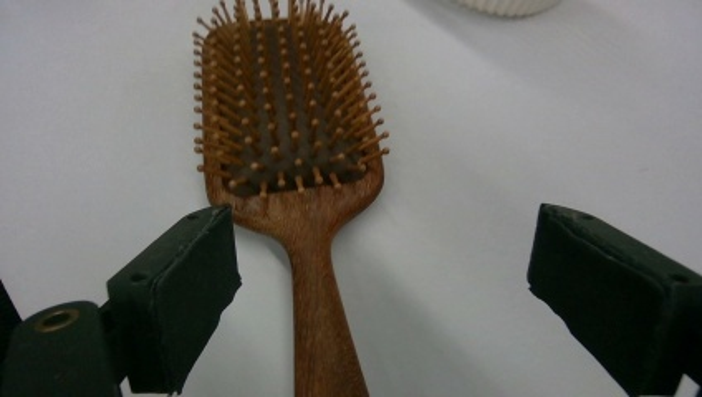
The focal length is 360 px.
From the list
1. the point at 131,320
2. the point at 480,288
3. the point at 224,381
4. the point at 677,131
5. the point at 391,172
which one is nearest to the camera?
the point at 131,320

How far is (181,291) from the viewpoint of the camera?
69 mm

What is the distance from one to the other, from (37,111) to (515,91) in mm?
267

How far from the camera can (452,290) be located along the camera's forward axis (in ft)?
0.530

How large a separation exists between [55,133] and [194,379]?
0.142 m

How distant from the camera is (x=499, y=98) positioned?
218 mm

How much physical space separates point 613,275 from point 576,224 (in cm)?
1.4

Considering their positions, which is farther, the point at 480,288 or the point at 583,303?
the point at 480,288

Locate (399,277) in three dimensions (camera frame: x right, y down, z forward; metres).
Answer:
(0.022, 0.036, 0.162)

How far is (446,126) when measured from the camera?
0.670 ft

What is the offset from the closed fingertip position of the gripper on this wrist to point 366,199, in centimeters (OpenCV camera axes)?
(-0.1, -0.6, 5.4)

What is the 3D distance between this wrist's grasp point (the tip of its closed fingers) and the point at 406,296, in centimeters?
6.1

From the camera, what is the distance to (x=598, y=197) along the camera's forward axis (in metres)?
0.192

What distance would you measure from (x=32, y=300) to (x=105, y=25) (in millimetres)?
163

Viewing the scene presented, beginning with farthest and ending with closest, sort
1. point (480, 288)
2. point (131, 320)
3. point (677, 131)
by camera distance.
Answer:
point (677, 131) → point (480, 288) → point (131, 320)

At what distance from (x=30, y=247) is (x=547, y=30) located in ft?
1.069

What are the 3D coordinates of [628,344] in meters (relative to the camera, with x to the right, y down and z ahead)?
(0.052, 0.028, 0.067)

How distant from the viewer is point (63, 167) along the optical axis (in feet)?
0.564

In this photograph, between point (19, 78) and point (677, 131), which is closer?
point (19, 78)

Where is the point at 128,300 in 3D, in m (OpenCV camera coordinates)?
(-0.038, 0.017, 0.061)

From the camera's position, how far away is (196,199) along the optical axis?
17.1 cm

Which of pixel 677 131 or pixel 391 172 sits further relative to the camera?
pixel 677 131

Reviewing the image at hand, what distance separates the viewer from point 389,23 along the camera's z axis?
240 mm

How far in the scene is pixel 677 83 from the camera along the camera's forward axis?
23.9 cm

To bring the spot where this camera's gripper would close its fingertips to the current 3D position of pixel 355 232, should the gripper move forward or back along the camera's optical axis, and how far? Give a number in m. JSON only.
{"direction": "forward", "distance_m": 0.058}

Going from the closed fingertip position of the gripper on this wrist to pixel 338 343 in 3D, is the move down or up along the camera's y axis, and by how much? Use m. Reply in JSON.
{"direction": "down", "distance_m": 0.048}

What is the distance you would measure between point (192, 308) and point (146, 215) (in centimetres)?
11.2
